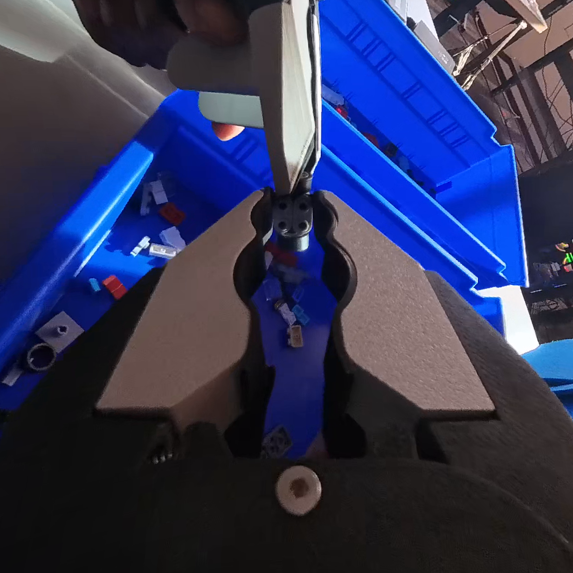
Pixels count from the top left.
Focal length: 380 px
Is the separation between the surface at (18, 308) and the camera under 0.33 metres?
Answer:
Yes
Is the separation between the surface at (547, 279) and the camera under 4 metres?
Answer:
Yes
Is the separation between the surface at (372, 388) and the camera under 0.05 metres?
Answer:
No
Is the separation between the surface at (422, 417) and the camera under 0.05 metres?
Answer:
No
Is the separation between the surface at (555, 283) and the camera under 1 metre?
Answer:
No
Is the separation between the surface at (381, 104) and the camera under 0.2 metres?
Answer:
No
